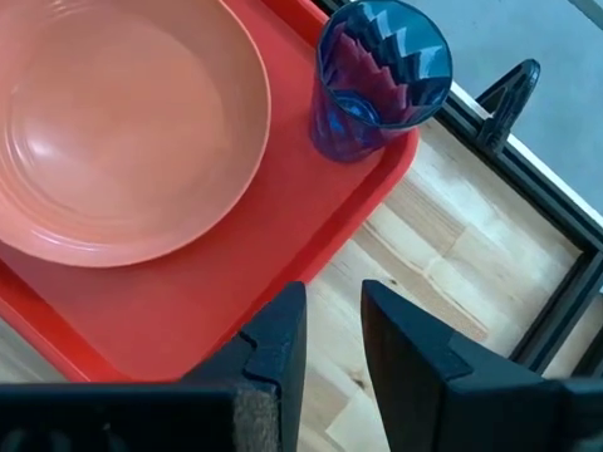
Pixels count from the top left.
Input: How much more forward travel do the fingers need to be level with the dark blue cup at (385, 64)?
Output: about 9.0 inches
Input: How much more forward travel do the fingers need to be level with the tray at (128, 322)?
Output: about 7.0 inches
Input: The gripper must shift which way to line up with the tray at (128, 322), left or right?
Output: left
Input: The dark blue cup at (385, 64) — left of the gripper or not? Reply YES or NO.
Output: NO
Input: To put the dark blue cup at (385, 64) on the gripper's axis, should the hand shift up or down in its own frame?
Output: up
